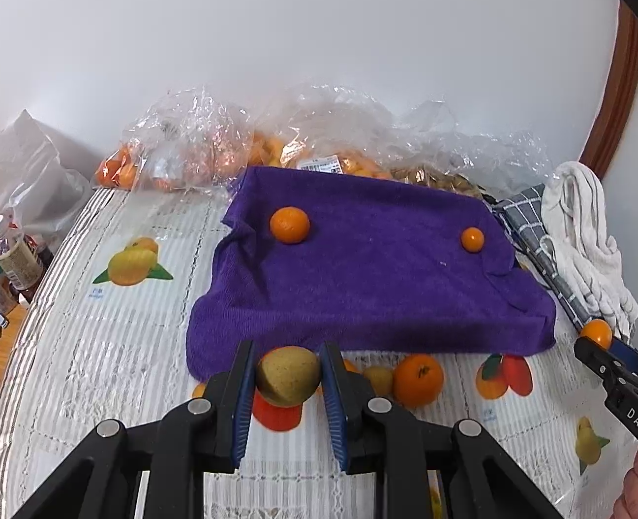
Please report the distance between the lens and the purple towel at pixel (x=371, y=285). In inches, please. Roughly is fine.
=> approximately 11 in
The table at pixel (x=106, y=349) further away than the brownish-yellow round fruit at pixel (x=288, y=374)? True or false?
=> true
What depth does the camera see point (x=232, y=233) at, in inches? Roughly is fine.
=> approximately 10 in
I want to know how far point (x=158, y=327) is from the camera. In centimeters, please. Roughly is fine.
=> approximately 23 cm
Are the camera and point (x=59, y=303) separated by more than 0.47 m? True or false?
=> false
